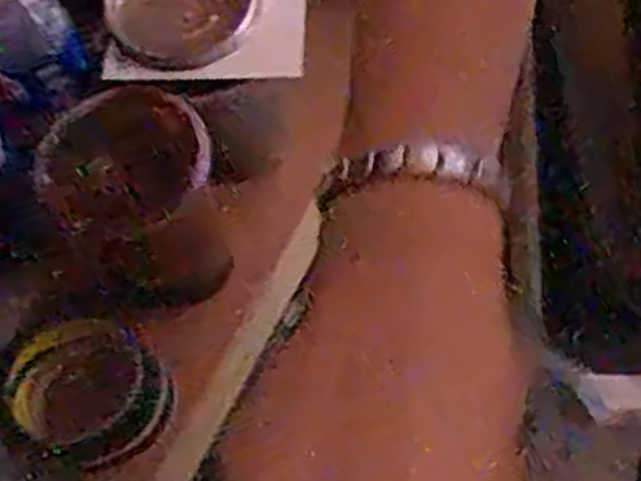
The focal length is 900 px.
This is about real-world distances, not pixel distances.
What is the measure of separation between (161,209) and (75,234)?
0.051 m

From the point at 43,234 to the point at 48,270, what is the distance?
0.90 inches

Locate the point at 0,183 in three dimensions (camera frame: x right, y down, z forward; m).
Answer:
(-0.175, -0.030, 0.548)

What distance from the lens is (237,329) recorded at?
24.58 inches

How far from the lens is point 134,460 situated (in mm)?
613

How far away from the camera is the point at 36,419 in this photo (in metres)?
0.591

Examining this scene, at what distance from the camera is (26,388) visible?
58.6cm

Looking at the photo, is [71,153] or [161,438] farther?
[161,438]

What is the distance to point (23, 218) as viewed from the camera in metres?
0.560

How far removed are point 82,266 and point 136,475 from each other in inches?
5.66

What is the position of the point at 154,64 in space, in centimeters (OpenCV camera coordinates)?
(-9.6, -10.4, 58.0)

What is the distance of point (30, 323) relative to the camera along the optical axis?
0.580 meters

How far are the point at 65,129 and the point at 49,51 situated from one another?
69mm

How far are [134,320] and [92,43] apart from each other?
175 millimetres

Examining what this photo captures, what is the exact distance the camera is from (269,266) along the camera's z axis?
24.46 inches

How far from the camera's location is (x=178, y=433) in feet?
2.039

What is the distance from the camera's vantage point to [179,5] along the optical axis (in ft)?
1.937

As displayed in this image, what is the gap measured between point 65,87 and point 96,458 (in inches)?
9.20

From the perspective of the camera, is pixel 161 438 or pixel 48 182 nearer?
pixel 48 182

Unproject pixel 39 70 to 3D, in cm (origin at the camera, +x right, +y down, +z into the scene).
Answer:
(-16.3, -9.9, 58.3)
